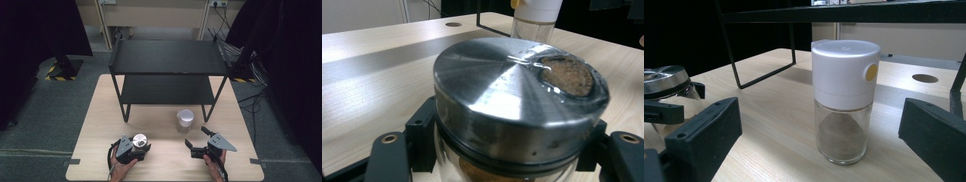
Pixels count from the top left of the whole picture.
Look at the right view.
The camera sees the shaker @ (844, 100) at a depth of 0.140 metres.
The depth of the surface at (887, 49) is 1.536 metres.
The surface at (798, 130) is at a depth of 0.245 metres.
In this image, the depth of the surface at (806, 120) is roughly 0.265 metres.
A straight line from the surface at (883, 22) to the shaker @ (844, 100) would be 0.082 metres long.
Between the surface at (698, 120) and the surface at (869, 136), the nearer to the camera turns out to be the surface at (698, 120).
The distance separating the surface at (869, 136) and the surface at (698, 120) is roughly 0.211 metres.
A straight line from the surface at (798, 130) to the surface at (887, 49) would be 1.579 metres long.
